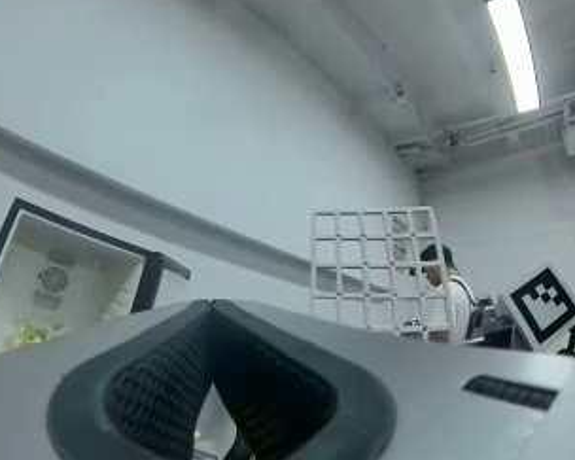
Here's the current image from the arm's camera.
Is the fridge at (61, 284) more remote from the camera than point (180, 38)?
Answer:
no
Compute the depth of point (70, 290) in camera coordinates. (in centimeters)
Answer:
71.9cm
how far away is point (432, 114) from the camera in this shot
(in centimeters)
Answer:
273.8cm
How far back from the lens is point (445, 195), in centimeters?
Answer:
324.3cm
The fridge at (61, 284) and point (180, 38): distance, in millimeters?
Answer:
1352mm
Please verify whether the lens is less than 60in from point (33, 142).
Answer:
yes
